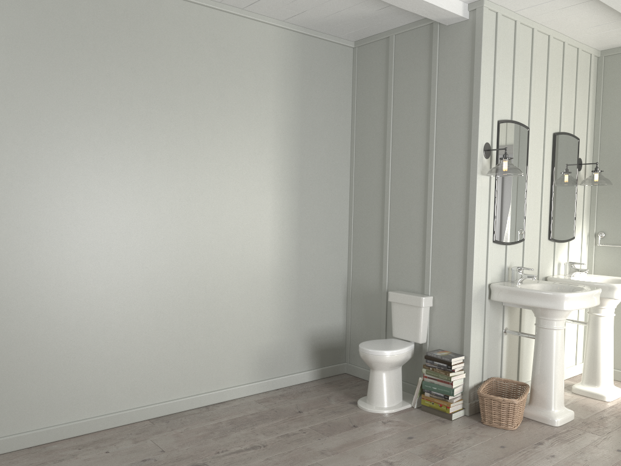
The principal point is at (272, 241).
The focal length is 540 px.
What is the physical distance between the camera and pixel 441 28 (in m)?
3.77

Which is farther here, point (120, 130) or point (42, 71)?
point (120, 130)

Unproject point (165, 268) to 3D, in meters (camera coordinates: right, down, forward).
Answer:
(-0.71, 0.18, 3.52)

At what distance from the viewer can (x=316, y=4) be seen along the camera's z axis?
365 centimetres

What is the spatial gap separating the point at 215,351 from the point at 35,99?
198 centimetres

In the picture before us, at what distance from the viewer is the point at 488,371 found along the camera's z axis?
3798 millimetres

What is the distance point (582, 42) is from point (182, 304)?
378 cm

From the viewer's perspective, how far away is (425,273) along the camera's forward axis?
3908 millimetres

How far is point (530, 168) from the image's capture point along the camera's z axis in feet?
13.0

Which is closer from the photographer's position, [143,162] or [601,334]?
[143,162]

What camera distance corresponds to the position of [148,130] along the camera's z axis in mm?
3397

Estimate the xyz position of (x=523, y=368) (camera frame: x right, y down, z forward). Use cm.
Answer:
(191, 97, 409)

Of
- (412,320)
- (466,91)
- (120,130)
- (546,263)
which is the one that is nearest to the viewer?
(120,130)

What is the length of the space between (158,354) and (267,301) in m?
0.93

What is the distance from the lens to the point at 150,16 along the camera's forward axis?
132 inches

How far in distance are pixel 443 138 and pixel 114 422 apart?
2902 millimetres

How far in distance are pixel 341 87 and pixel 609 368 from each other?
3.00 metres

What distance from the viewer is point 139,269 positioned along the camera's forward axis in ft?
11.2

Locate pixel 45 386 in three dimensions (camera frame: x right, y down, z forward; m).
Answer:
(-1.32, 0.84, 3.10)

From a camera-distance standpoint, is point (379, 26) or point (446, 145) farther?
point (379, 26)

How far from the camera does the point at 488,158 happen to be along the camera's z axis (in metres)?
3.65

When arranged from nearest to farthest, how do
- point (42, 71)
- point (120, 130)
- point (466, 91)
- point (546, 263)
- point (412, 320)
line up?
1. point (42, 71)
2. point (120, 130)
3. point (466, 91)
4. point (412, 320)
5. point (546, 263)

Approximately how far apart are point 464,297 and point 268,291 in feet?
4.58
